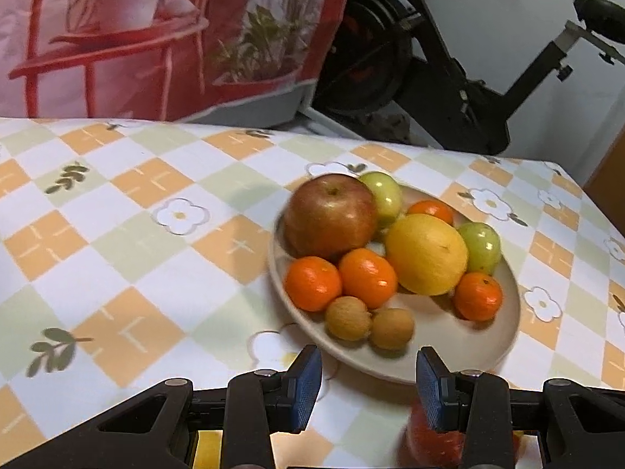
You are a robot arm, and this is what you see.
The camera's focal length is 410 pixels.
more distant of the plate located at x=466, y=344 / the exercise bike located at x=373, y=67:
exercise bike
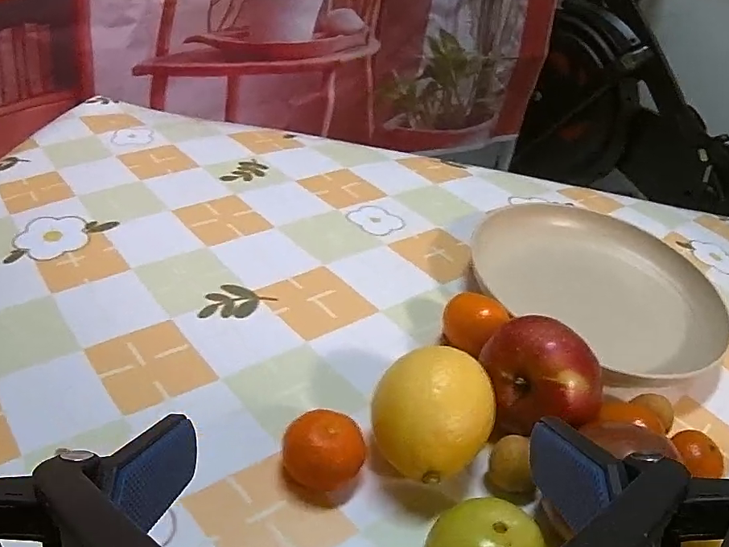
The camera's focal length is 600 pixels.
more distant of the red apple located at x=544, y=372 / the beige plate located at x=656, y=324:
beige plate
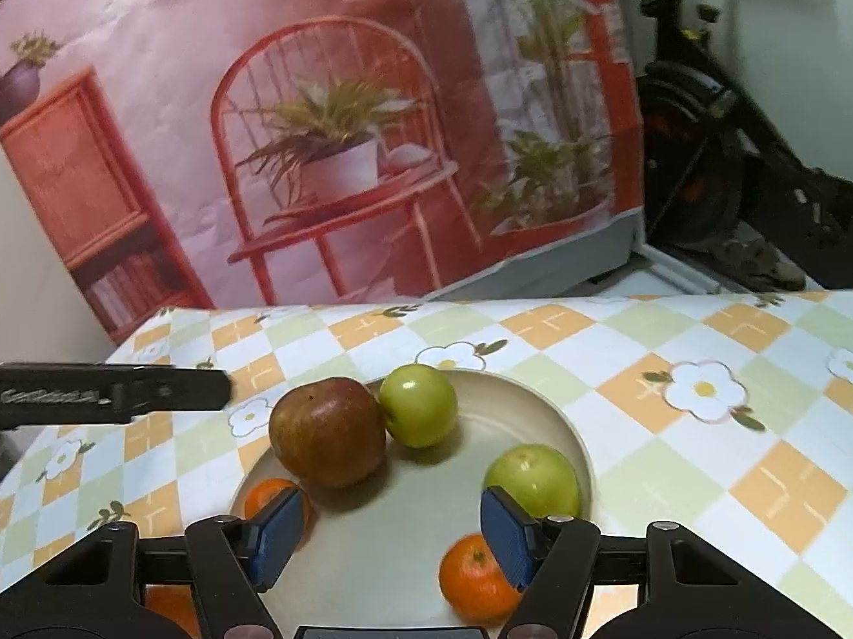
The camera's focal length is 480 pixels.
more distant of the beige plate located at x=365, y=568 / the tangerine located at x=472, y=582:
beige plate
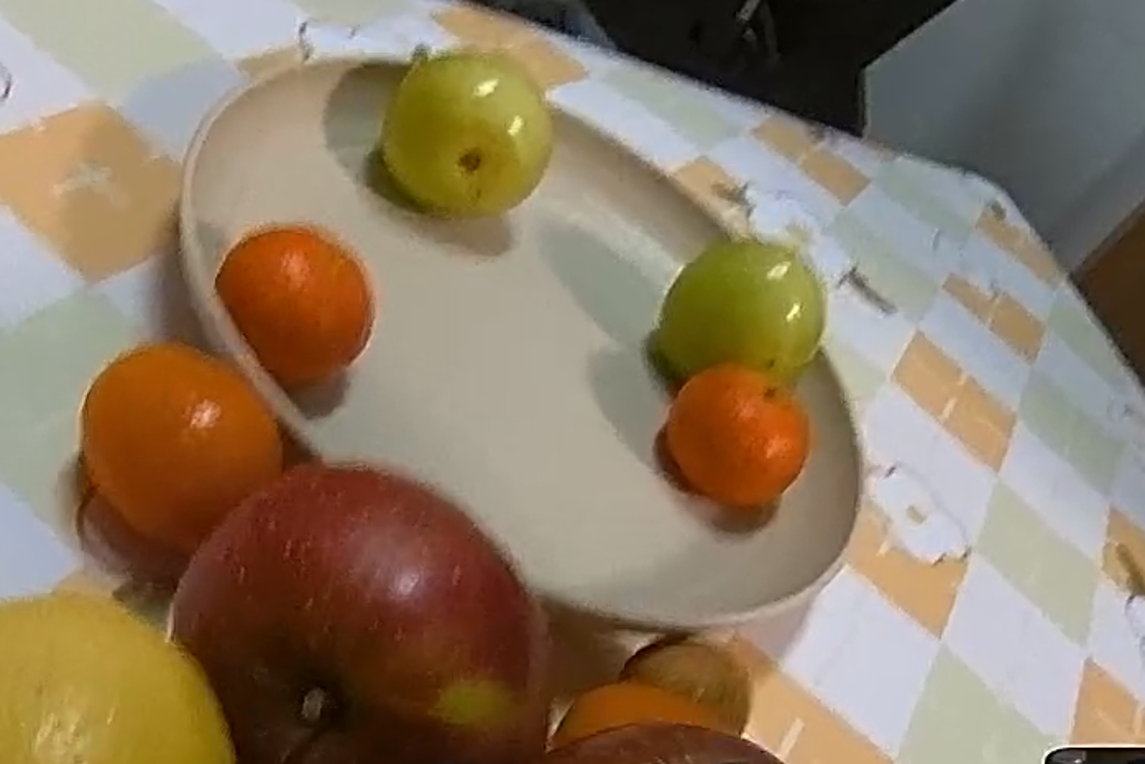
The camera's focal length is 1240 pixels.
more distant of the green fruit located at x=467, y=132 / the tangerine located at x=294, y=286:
green fruit
